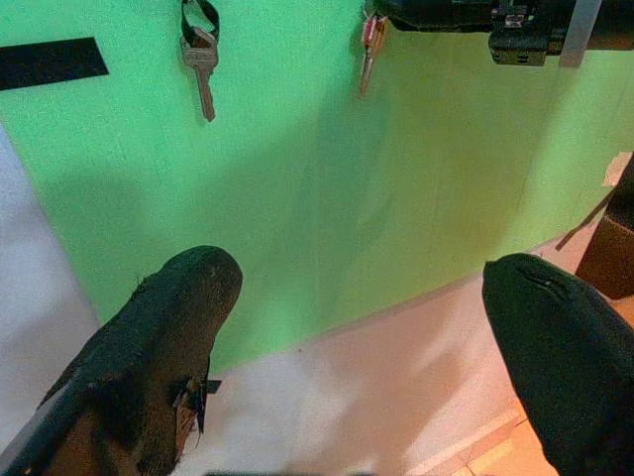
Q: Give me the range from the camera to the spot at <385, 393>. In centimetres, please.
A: approx. 52.3 centimetres
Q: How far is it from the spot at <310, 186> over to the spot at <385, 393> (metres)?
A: approx. 0.350 metres
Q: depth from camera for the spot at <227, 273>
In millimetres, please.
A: approx. 94 millimetres
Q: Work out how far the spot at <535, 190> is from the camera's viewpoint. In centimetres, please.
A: approx. 42.3 centimetres
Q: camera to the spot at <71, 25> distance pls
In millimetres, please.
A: approx. 176 millimetres
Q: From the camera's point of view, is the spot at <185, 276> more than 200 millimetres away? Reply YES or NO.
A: NO
